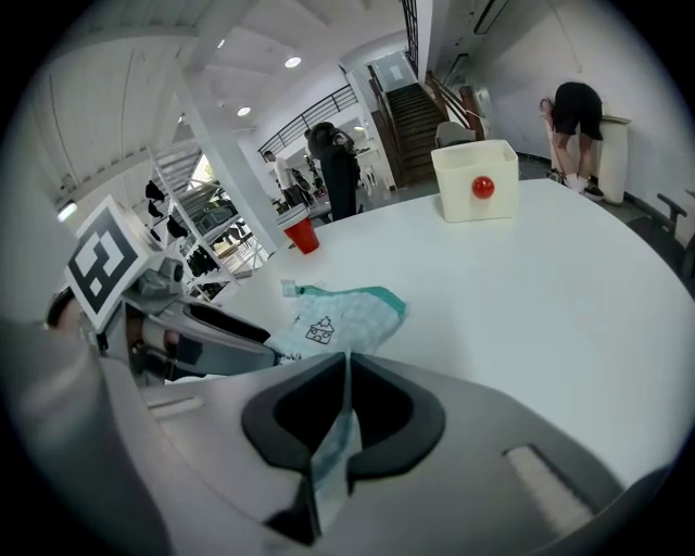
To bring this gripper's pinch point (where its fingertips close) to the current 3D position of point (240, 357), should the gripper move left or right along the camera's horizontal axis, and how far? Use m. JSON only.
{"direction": "left", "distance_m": 0.079}

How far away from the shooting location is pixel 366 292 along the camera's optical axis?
0.173 m

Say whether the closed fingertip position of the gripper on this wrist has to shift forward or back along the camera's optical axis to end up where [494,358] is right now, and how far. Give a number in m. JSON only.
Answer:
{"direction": "back", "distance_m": 0.024}

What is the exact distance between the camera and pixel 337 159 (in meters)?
0.576

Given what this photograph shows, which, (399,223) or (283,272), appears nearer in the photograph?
(399,223)

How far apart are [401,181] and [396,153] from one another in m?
0.495

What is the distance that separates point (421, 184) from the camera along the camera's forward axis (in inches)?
95.12

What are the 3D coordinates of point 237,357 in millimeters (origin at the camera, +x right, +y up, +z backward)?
(-87, -65, -102)

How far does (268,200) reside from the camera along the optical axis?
1428mm

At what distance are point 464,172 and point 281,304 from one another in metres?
0.329

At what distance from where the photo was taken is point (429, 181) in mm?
2357

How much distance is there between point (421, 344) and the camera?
0.115 meters

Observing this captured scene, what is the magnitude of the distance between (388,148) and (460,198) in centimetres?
276.3

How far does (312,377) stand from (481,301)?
144 millimetres

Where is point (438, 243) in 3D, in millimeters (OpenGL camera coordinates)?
(120, 40, -208)

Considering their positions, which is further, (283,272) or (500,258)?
(283,272)

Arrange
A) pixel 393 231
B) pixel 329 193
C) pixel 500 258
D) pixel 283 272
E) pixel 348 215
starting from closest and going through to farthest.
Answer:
pixel 500 258, pixel 393 231, pixel 283 272, pixel 329 193, pixel 348 215

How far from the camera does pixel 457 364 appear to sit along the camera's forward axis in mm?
93

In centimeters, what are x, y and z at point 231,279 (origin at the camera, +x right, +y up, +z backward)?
(-111.9, -6.4, -133.1)

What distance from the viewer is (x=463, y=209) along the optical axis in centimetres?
20.5

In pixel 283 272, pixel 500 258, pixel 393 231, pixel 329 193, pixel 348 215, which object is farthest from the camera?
pixel 348 215

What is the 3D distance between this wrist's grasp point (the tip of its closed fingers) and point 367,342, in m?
0.033

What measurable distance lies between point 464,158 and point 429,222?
0.125 meters

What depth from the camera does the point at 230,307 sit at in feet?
1.061

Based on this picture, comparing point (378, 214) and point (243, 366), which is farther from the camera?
point (378, 214)

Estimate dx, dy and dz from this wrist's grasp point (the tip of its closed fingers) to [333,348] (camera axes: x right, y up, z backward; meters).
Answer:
(-0.009, -0.016, -0.034)

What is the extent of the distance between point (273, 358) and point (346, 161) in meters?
0.804
